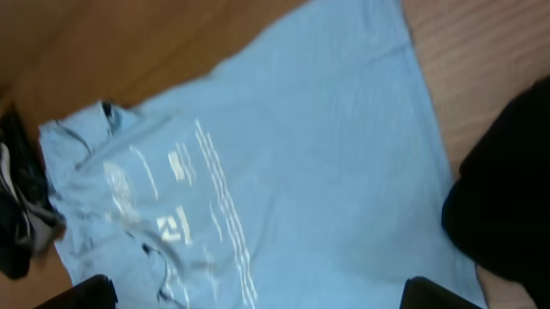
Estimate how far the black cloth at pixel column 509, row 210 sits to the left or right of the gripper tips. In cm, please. Something like 20 cm right.
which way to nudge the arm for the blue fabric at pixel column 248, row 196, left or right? Left!
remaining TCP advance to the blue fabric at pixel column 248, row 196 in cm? The blue fabric at pixel column 248, row 196 is 28 cm ahead.
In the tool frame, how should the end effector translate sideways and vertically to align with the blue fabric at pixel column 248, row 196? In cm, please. You'd move 1 cm left and 12 cm down.
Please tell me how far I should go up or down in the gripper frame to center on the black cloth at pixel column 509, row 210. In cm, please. It's 6 cm down in the gripper's frame.
